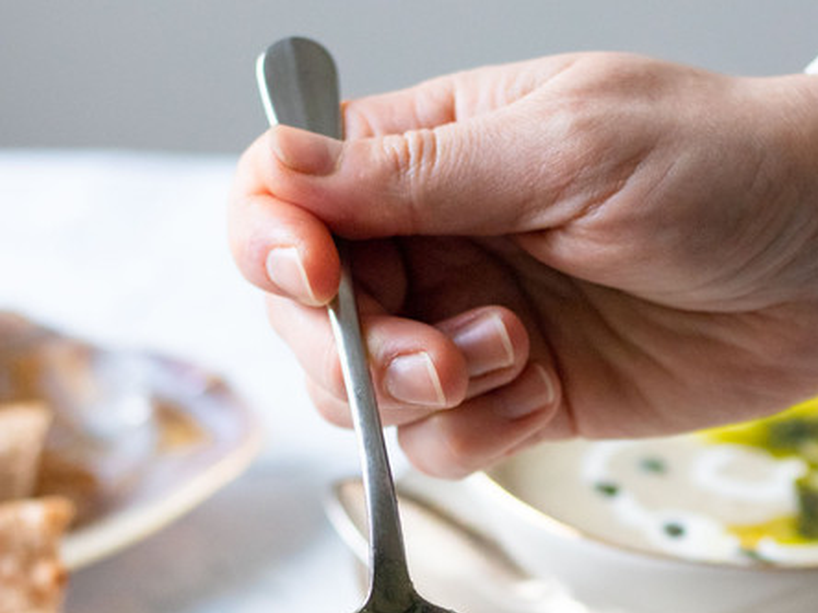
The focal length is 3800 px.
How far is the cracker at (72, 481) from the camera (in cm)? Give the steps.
Edge pixels: (39, 463), (97, 508)
Real size ~ 2.1 cm
Apparent size = sqrt((97 - 39)**2 + (508 - 463)**2) = 73 px
Distance = focal length * real size / apparent size = 3800 * 2.1 / 73 = 109.3 cm
